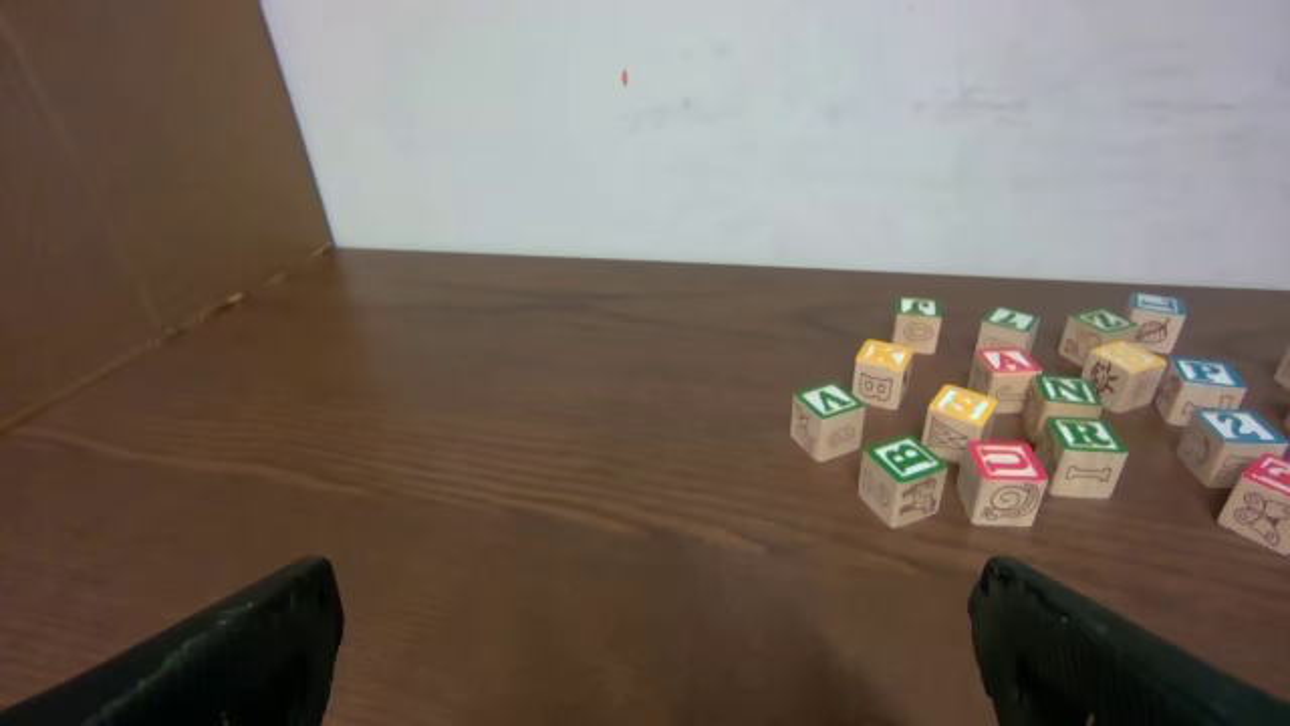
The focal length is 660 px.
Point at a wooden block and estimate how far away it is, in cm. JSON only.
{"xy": [827, 424], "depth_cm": 36.0}
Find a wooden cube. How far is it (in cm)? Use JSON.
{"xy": [1000, 476], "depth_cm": 31.1}
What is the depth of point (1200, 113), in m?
0.475
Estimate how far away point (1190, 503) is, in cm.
32.9
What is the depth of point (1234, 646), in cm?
26.3
